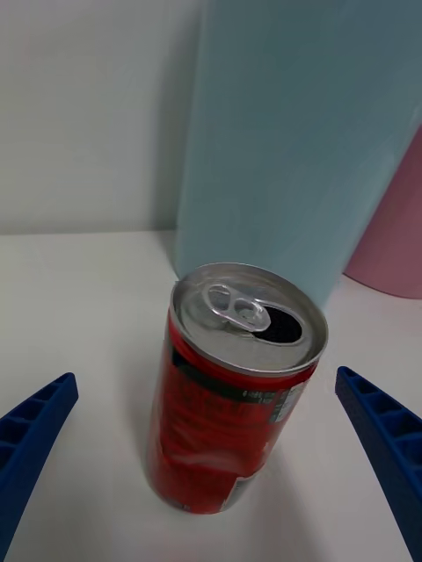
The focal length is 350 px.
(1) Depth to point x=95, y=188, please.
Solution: Somewhere near 309 millimeters.
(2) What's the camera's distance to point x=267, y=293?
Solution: About 127 millimeters from the camera.
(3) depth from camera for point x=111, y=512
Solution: Maybe 147 millimeters.
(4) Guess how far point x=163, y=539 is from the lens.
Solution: 142 millimeters.
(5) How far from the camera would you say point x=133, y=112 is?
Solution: The depth is 282 millimeters.
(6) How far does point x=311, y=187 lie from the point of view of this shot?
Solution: 208 millimeters or so.
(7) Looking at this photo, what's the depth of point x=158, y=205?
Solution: Roughly 341 millimeters from the viewpoint.
